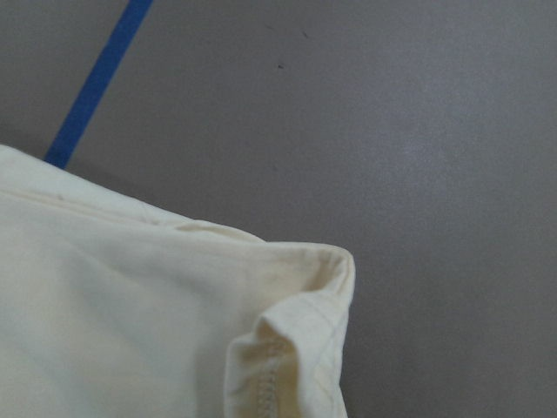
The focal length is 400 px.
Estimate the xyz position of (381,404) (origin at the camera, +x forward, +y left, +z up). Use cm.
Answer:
(17.0, -4.3, -8.3)

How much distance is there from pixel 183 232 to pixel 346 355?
0.285ft

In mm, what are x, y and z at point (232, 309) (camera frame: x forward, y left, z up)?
(156, 18, -39)

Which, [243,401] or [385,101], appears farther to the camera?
[385,101]

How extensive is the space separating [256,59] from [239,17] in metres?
0.024

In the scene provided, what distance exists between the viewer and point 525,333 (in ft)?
0.593

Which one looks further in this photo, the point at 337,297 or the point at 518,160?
the point at 518,160

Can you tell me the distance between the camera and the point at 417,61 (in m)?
0.201

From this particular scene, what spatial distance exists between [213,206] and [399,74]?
0.112 metres

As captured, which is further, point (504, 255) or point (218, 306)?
point (504, 255)

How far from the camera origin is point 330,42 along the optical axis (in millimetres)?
199

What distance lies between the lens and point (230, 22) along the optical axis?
19.7 cm

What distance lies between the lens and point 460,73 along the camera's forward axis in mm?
202

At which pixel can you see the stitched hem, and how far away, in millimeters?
(265, 383), 150 millimeters

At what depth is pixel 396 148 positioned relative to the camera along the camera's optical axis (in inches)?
7.56

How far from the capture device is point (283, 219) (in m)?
0.182

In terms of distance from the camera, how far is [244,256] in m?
0.158
